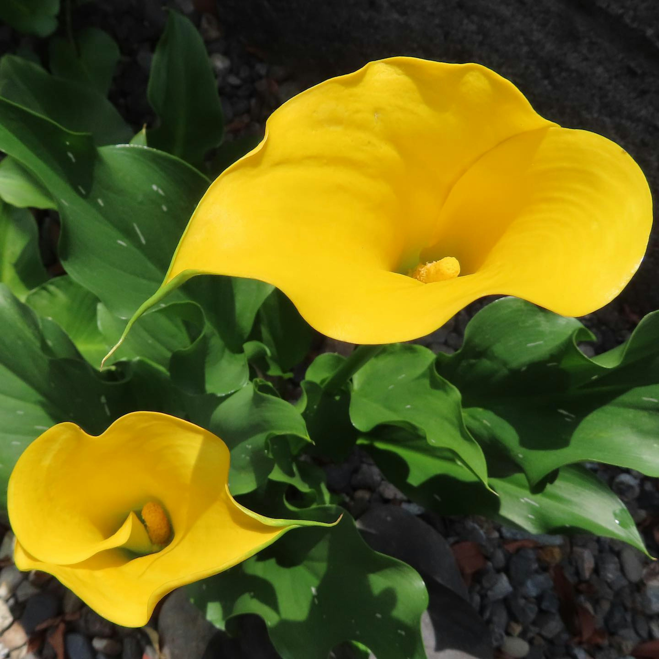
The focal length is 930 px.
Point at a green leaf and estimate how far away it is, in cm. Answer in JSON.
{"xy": [509, 489], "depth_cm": 29.2}
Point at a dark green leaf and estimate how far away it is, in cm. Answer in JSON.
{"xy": [184, 93], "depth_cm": 33.8}
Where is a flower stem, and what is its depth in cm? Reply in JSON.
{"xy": [351, 366], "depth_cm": 26.5}
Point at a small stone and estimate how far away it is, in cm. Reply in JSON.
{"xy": [522, 566], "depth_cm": 34.1}
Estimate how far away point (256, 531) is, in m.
0.212
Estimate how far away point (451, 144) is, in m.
0.214
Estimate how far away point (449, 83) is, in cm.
20.7
